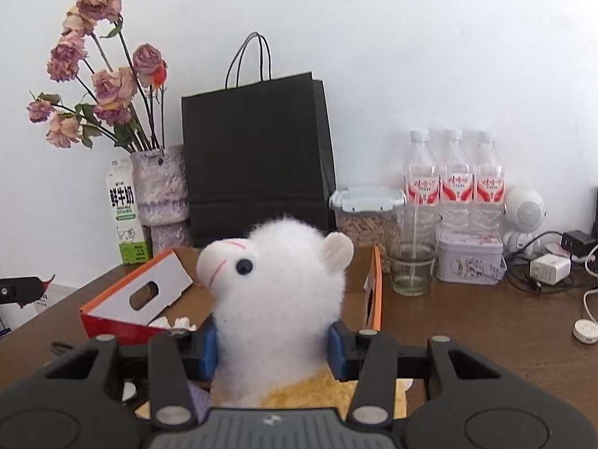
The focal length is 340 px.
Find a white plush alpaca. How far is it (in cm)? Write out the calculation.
Pixel: (276, 283)
Endpoints: (215, 320), (341, 304)
Size in pixels = sqrt((341 - 215)^2 + (320 - 304)^2) = 127 px
True size ≈ 4.7 cm
Distance = focal length * true size / size in pixels = 340 * 4.7 / 127 = 12.6 cm
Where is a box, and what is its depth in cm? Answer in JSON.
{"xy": [471, 258], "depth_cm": 43.4}
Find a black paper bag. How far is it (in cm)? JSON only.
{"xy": [258, 147], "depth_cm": 52.4}
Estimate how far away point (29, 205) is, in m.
0.952
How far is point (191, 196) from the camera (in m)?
0.588
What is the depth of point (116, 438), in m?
0.045
